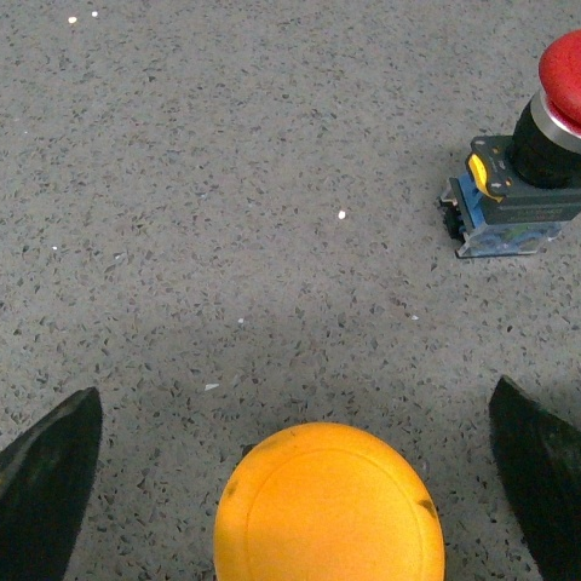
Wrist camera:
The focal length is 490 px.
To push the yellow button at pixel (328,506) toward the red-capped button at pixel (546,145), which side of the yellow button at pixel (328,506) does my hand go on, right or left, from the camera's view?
Left.
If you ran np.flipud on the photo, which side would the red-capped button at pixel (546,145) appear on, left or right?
Right.
